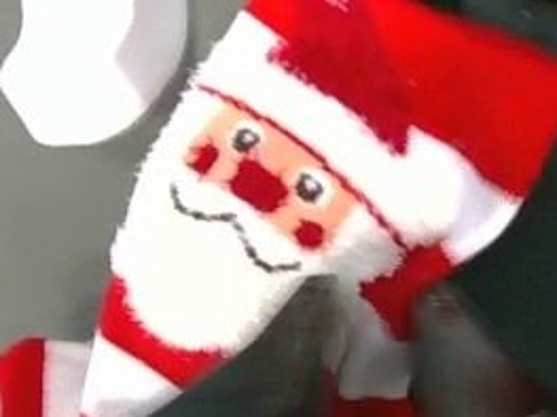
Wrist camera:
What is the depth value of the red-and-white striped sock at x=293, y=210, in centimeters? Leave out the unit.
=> 13.7
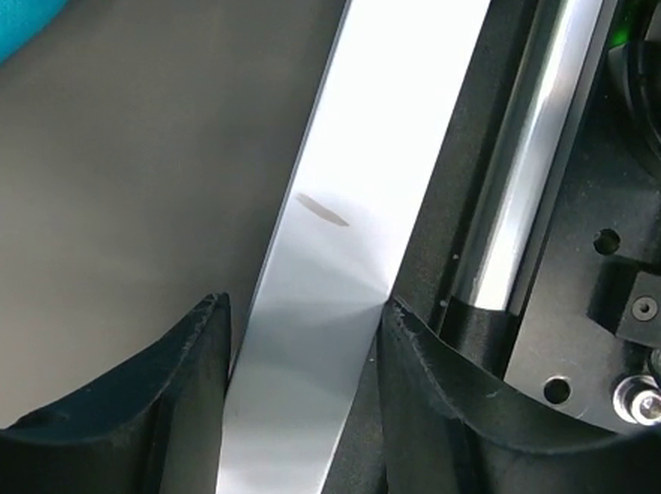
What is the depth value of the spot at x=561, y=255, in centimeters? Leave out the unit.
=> 14.8
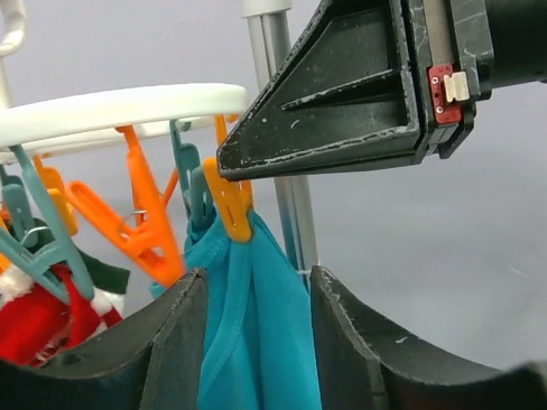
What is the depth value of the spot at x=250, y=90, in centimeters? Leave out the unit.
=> 50.5
